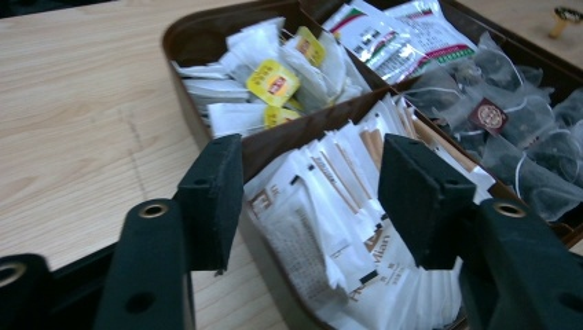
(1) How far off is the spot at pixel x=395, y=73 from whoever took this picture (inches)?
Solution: approximately 9.3 inches
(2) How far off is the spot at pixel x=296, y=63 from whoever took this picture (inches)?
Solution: approximately 8.1 inches
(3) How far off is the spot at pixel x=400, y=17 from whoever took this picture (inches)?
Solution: approximately 10.3 inches
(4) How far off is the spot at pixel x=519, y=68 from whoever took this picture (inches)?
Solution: approximately 9.1 inches
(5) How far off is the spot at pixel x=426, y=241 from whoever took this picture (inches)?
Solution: approximately 3.0 inches
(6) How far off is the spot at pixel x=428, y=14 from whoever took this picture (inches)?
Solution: approximately 10.7 inches
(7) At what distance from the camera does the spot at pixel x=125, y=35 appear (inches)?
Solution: approximately 12.4 inches
